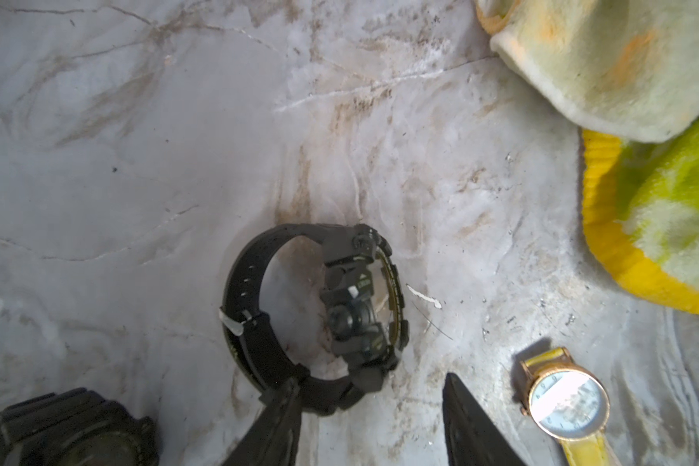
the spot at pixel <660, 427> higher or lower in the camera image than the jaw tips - Lower
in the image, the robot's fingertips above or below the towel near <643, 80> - Below
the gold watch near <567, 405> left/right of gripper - Right
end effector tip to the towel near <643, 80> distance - 13.6 cm
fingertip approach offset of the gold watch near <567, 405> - 0.6 cm
